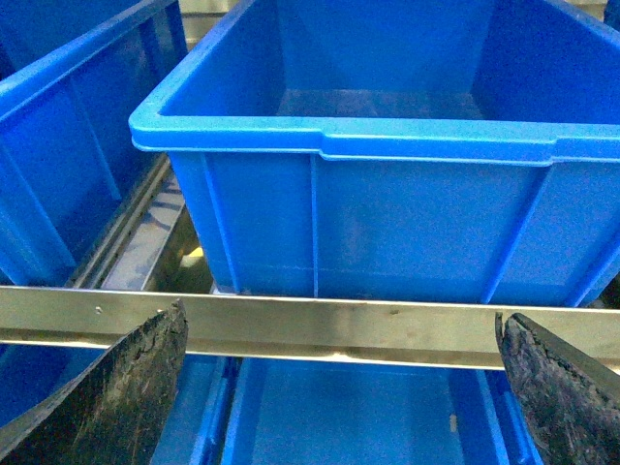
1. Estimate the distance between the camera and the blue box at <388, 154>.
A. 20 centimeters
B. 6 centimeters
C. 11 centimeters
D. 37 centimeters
A. 20 centimeters
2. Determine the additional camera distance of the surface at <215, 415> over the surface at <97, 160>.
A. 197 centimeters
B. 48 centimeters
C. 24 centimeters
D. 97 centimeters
C. 24 centimeters
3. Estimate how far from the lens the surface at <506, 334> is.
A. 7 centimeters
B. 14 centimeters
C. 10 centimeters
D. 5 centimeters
C. 10 centimeters
